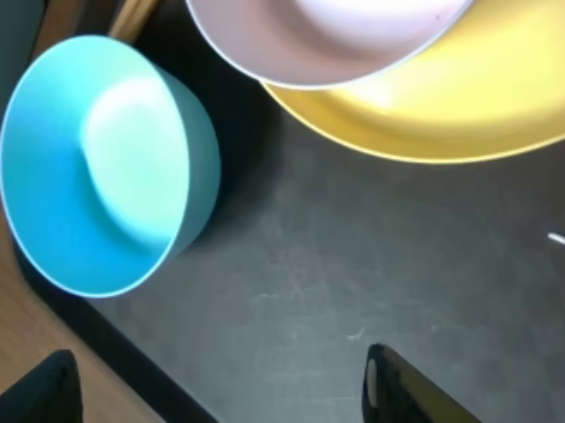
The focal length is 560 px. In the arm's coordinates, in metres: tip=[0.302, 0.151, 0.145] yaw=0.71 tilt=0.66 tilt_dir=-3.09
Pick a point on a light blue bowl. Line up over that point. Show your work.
Light blue bowl: pixel (107, 141)
Where the gripper would land: (408, 266)
Offset right in the picture ~ -0.161 m
Offset up in the picture ~ 0.054 m
Picture right, in the arm's axes = (cos(yaw), sin(yaw)) = (cos(0.71), sin(0.71)) = (0.758, 0.652)
Picture up, in the arm's axes = (-sin(yaw), cos(yaw)) = (-0.652, 0.758)
Move = offset right * picture right + offset up * picture up = -0.161 * (0.758, 0.652) + 0.054 * (-0.652, 0.758) = (-0.157, -0.064) m
Target = tip + move = (0.302, 0.151) + (-0.157, -0.064) = (0.145, 0.087) m
Length of the move = sqrt((-0.157)**2 + (-0.064)**2) = 0.170 m
Lined up before moving (within 0.02 m)? 0.170 >= 0.02, so no
